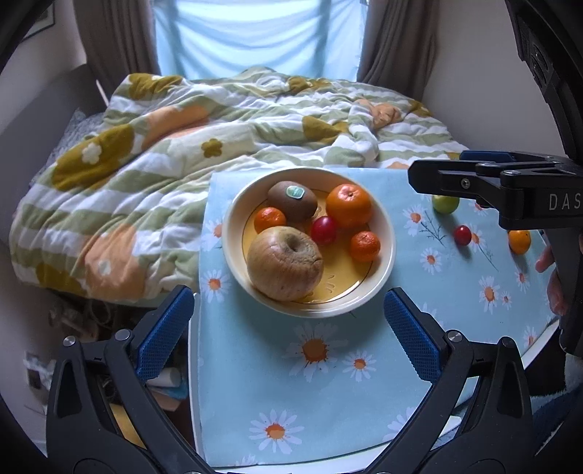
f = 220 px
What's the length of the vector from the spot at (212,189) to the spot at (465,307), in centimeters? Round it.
41 centimeters.
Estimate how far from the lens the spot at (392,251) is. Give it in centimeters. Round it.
23 centimeters.
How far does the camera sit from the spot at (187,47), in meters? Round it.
0.96 meters.
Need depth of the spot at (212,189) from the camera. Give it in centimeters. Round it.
32 centimeters.
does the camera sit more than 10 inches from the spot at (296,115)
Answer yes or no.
Yes.
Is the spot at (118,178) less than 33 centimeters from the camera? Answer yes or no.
No.
